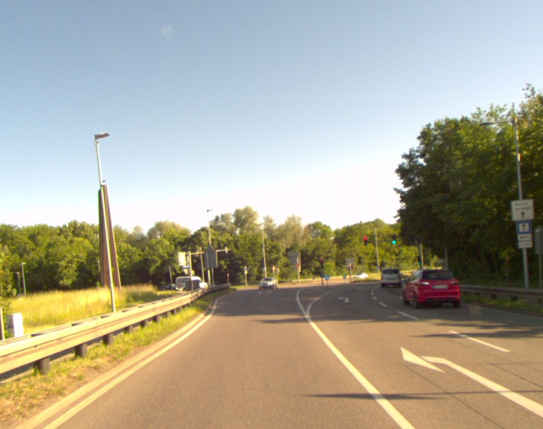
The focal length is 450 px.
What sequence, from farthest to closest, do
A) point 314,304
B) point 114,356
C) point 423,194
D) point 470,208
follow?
1. point 423,194
2. point 470,208
3. point 314,304
4. point 114,356

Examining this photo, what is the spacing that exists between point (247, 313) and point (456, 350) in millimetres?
11508

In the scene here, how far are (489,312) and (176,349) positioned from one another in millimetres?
13038

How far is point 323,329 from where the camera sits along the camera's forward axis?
13495 millimetres

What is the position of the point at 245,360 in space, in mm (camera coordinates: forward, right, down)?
(8540, -519, 2878)

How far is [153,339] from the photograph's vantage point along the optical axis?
33.4 feet

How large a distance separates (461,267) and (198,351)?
1301 inches

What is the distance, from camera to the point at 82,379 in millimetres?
6353

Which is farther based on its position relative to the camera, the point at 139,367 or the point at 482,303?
the point at 482,303

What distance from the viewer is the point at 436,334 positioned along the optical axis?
11.8 metres

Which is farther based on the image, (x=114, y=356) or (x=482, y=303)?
(x=482, y=303)

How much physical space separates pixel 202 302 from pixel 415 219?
18.5 m

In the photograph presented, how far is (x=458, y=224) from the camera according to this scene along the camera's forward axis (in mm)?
26397

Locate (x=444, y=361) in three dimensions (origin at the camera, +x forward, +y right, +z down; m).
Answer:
(8.19, 3.20, 2.73)

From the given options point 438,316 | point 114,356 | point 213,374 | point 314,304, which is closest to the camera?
point 213,374

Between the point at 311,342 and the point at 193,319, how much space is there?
5583mm

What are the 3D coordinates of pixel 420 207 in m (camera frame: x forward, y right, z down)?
(36.83, 11.76, -0.32)

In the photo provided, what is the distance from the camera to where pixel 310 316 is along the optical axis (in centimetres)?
1794

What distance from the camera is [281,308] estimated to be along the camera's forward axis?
2255cm

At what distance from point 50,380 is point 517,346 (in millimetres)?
9313

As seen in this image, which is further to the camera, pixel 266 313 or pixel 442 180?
pixel 442 180

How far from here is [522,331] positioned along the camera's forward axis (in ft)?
39.3

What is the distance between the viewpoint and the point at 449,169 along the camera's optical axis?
34.0 metres
